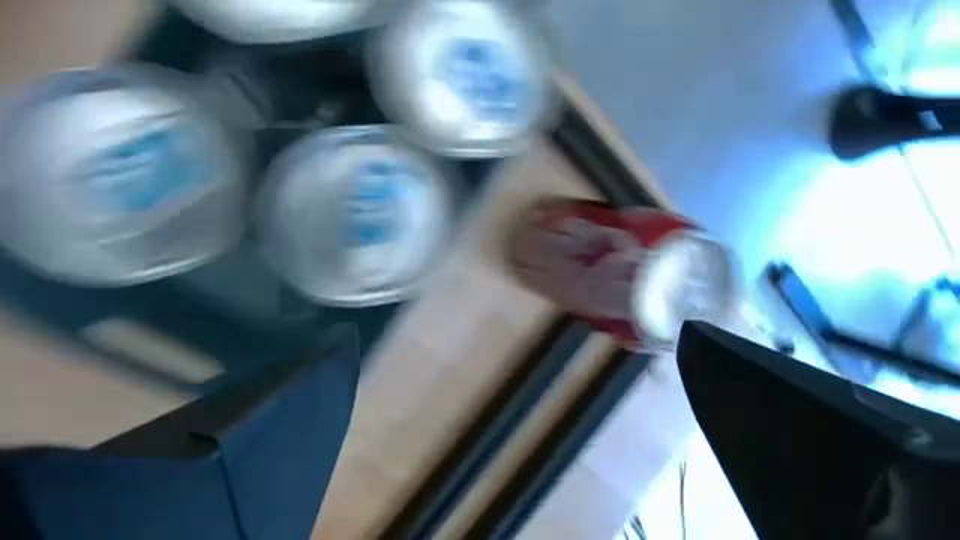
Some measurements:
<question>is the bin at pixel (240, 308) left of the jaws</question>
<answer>yes</answer>
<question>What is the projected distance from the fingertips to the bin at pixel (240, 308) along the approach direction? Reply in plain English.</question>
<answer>The approach-axis offset between the TCP and the bin at pixel (240, 308) is 0.141 meters.</answer>
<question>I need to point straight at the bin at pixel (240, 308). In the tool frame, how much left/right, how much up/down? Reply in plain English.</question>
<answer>The sideways and vertical offset from the gripper's axis to the bin at pixel (240, 308) is 0.141 meters to the left and 0.055 meters down.</answer>
